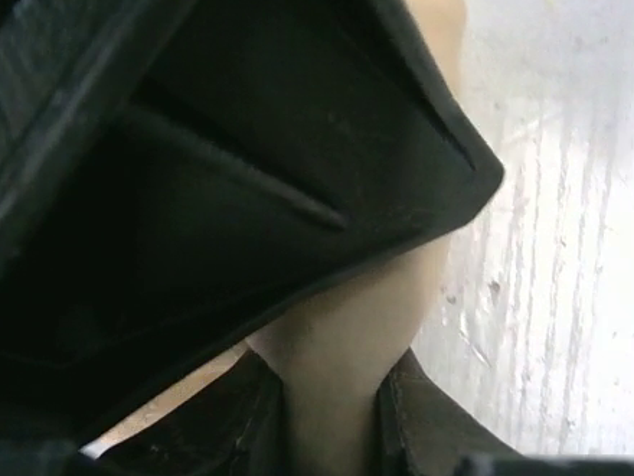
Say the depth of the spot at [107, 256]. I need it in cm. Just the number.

6.4

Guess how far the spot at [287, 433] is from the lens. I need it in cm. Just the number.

9.3

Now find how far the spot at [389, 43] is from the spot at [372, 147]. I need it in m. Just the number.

0.017

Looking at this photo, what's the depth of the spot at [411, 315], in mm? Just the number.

107

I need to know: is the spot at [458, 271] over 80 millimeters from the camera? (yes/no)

yes

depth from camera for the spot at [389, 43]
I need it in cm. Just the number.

6.4

